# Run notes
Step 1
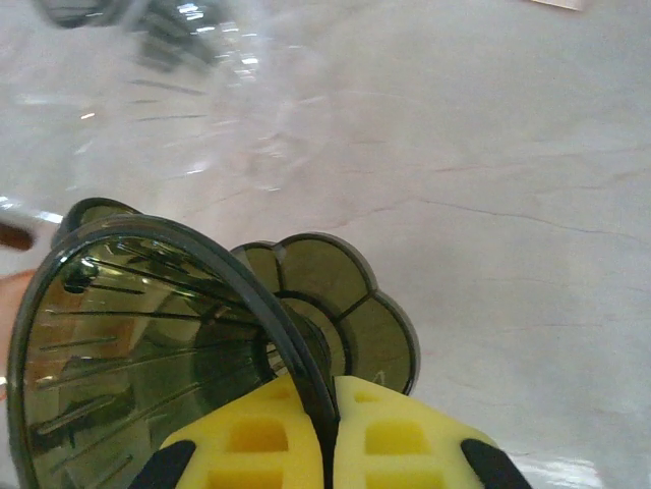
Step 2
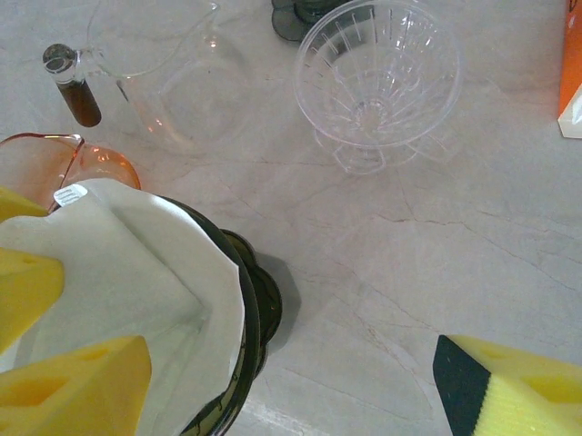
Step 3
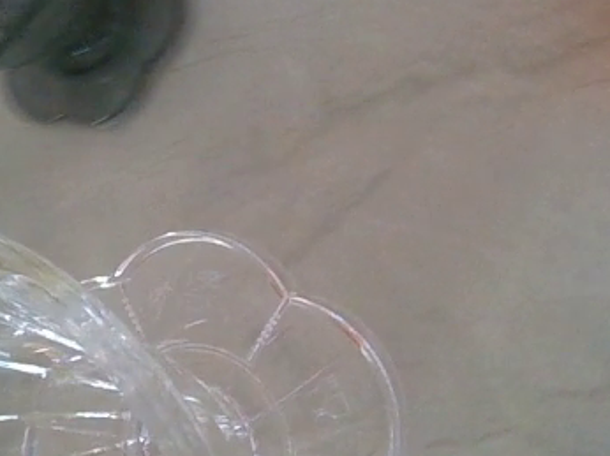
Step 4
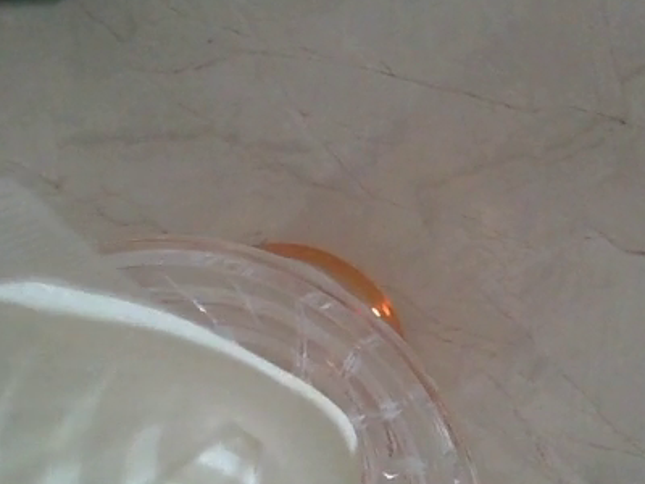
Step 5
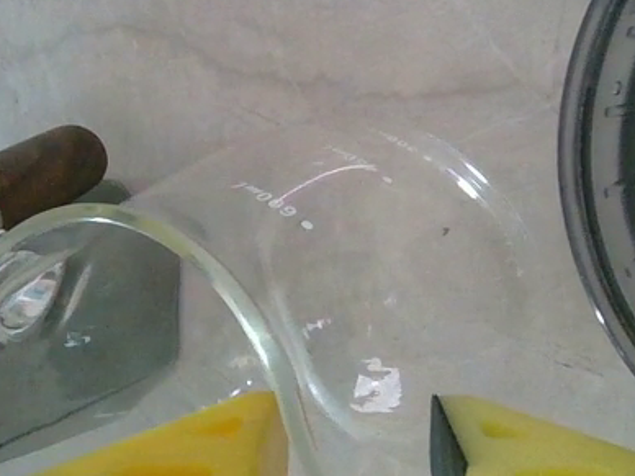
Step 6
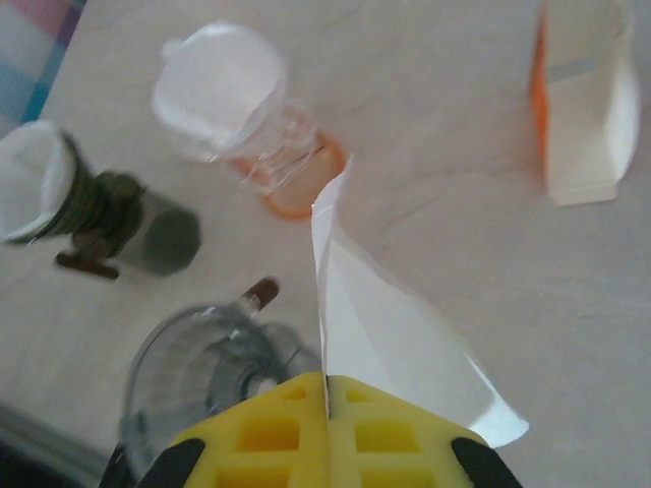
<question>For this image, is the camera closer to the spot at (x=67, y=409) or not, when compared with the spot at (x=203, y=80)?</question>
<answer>No.</answer>
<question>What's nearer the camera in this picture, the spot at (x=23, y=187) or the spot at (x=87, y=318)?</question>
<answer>spot at (x=23, y=187)</answer>
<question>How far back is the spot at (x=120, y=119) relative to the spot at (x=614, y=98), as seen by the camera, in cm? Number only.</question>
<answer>24.2</answer>
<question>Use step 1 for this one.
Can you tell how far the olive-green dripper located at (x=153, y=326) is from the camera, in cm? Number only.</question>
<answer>13.5</answer>
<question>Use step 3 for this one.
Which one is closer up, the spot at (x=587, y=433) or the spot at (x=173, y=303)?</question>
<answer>spot at (x=587, y=433)</answer>
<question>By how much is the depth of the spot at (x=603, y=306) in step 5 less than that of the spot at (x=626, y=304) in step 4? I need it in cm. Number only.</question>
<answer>16.4</answer>
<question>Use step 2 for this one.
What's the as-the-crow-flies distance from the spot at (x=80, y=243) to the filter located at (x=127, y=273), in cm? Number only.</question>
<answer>2.0</answer>
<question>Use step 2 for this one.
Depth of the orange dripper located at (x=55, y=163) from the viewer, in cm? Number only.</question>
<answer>35.9</answer>
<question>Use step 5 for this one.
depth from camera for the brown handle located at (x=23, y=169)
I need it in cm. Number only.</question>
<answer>17.3</answer>
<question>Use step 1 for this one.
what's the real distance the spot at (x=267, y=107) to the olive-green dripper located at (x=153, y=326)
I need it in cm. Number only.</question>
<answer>18.1</answer>
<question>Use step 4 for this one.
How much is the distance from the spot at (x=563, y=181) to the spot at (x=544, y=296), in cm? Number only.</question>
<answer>4.8</answer>
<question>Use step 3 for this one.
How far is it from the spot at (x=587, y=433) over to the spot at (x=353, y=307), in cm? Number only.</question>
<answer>8.4</answer>
